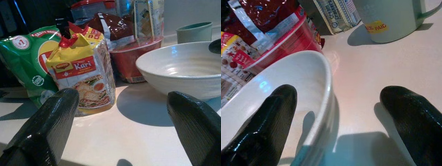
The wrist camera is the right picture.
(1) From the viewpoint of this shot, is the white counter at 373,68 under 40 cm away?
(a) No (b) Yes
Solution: b
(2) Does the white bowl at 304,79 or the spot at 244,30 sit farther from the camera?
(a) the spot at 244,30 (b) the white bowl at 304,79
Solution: a
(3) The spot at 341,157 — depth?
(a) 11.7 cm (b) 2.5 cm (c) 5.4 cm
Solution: a
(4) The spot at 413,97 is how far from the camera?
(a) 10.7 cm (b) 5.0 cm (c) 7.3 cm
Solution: c
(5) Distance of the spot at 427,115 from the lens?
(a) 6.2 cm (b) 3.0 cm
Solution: a
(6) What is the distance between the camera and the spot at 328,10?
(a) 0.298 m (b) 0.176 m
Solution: a
